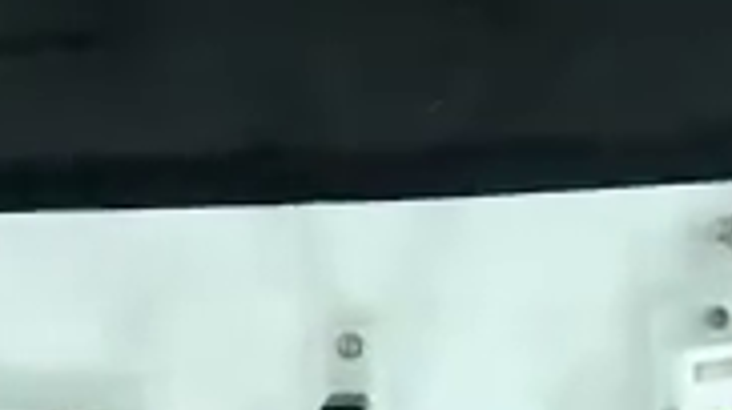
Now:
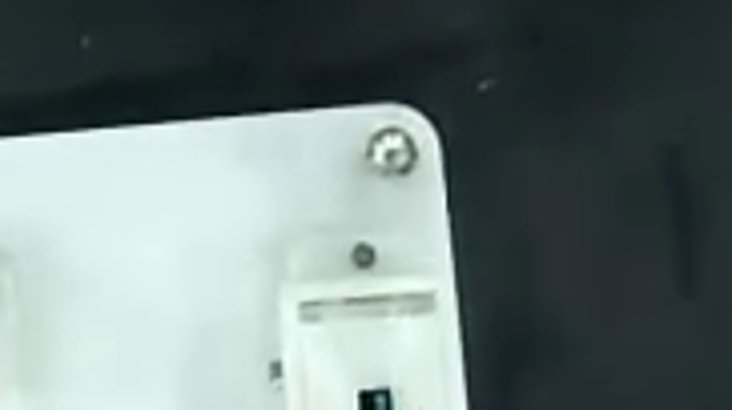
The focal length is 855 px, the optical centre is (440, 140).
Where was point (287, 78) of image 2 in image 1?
[629, 153]
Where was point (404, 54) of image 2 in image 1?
[719, 129]
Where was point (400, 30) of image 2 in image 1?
[723, 112]
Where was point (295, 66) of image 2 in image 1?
[636, 142]
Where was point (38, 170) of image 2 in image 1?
[402, 237]
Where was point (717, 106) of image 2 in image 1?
out of view
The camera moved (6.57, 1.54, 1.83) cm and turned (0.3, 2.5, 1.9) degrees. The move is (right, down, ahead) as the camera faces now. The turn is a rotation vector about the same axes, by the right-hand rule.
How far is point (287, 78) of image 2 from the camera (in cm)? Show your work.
In image 1: (629, 153)
Lens distortion: small
With the camera's turn undone = (629, 153) rotated by (-0.3, -2.5, -1.9) degrees = (591, 152)
Shift in x = 591 - 287 = 304 px
Pixels from centre = 591 - 440 = 151 px
Depth = (focal length × move right - pixels from centre × move ahead) / shift = (855 × 6.57 - 151 × 1.83) / 304 = (5617.35 - 276.33) / 304 = 5341.02 / 304 = 17.6 cm
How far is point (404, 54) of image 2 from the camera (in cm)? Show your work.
In image 1: (719, 129)
Lens distortion: too large to triangulate
Depth by eye ≈ 17.6 cm
